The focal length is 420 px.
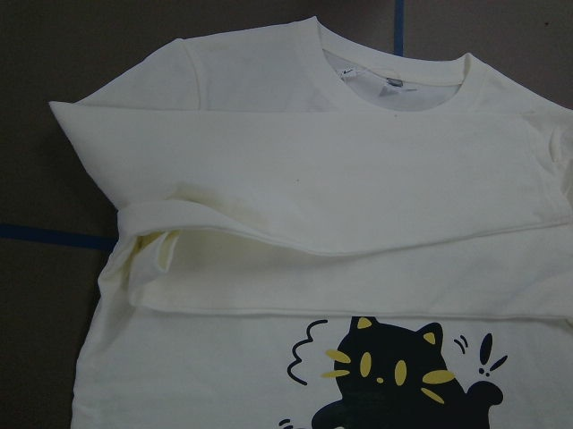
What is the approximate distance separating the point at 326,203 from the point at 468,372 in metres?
0.18

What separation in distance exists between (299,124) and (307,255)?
11.9 centimetres

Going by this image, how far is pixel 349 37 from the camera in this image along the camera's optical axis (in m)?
0.41

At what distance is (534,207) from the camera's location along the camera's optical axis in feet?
1.35

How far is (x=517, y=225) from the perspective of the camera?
1.314 ft

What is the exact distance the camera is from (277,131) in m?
0.37

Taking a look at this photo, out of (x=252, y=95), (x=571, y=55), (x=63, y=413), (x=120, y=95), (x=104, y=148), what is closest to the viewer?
(x=63, y=413)

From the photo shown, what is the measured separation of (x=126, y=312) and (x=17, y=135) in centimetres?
15.8

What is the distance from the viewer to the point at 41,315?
288 millimetres

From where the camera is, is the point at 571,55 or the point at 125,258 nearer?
the point at 125,258

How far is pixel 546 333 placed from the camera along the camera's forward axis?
1.228 ft

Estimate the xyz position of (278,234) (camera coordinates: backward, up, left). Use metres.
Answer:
(-0.339, -0.014, 0.007)

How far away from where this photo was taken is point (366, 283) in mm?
345

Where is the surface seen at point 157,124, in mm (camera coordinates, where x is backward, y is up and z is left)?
(-339, 75, 106)

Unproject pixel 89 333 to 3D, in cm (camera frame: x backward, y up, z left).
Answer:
(-29.1, -8.2, 13.8)

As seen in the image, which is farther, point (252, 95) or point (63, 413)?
point (252, 95)

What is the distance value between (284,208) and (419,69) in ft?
0.69

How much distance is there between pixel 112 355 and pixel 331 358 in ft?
0.53

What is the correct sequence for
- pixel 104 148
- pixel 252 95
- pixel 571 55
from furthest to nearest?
pixel 571 55, pixel 252 95, pixel 104 148

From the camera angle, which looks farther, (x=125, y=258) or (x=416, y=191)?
(x=416, y=191)

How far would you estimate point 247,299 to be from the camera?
319 millimetres

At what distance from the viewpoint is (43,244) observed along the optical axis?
299 millimetres

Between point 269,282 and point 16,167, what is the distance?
0.21 m
